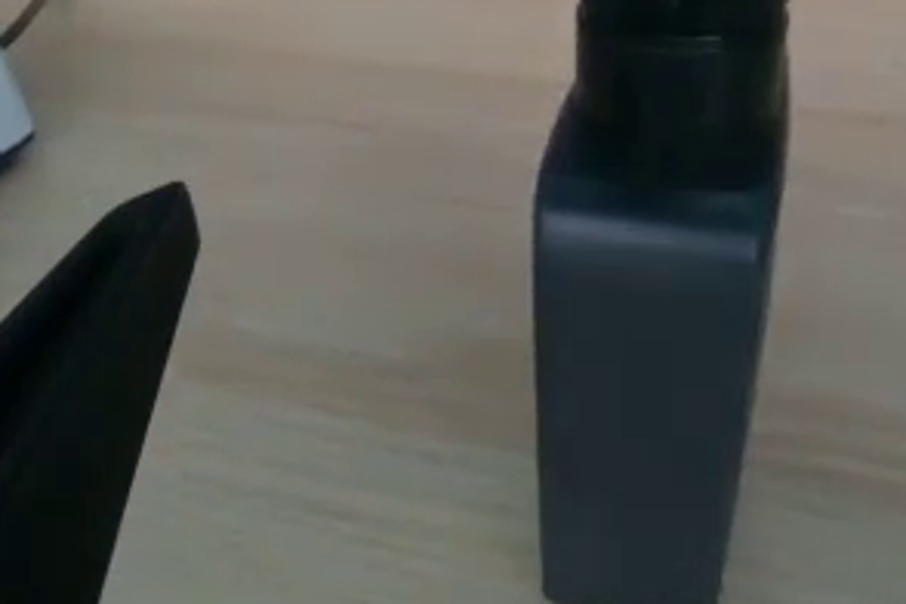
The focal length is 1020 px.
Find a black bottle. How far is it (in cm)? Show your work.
Location: (664, 155)
Endpoints: (533, 219), (771, 250)
Span in pixels = sqrt((771 - 533)^2 + (250 - 219)^2) = 240 px
Actual span ≈ 3.3 cm
Depth = focal length * actual span / span in pixels = 1020 * 3.3 / 240 = 14.0 cm
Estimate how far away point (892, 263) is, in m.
0.298
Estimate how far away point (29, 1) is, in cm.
48.5
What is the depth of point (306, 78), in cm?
40.8
